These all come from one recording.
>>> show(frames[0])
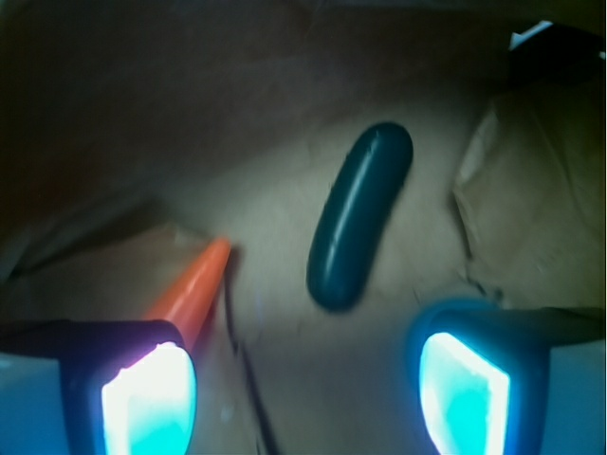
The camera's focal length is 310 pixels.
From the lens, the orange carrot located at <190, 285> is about 122 millimeters away.
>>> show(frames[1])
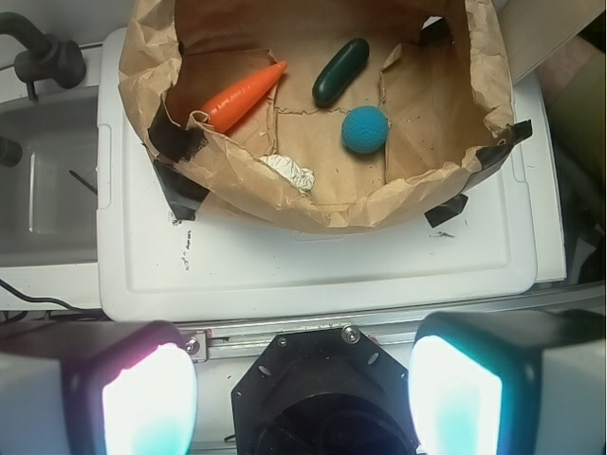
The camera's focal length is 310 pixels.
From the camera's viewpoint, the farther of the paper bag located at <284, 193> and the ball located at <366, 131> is the ball.
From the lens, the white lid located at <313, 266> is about 284 millimeters away.
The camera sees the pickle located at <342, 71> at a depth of 280 millimeters.
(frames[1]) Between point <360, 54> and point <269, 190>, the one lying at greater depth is point <360, 54>.
